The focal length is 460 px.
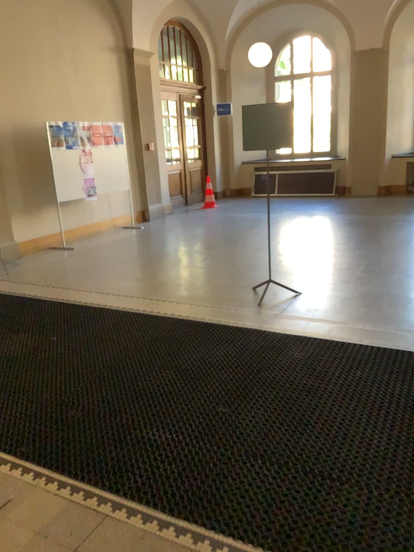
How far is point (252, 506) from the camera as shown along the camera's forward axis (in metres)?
1.97

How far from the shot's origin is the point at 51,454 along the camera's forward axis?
2361 mm

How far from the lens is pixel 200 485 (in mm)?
2113

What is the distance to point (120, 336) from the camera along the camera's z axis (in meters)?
3.83

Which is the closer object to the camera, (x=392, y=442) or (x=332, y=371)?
(x=392, y=442)

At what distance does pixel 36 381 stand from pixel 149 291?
193 cm

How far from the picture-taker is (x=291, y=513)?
1929 mm

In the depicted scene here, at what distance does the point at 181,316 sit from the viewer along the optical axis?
13.8 ft

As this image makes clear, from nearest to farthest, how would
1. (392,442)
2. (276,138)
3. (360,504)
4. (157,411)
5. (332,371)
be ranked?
(360,504) → (392,442) → (157,411) → (332,371) → (276,138)

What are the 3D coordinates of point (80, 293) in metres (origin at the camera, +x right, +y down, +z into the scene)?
(-1.36, 0.25, 4.97)

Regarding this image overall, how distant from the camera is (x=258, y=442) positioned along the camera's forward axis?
2.39 meters

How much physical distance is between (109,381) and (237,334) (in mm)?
1135

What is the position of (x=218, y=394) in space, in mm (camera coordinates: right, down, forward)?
(72, 771, 2859)

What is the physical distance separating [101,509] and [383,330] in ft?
8.37

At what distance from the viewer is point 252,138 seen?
4.30m

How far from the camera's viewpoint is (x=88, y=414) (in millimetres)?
2715

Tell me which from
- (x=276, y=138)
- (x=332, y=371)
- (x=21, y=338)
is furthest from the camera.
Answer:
(x=276, y=138)

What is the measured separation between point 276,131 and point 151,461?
3039 mm

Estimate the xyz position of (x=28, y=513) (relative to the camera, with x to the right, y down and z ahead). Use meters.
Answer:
(-0.77, 1.06, 2.01)

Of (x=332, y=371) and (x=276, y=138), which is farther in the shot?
(x=276, y=138)

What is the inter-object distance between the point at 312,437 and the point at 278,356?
37.9 inches

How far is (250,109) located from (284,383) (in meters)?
2.54
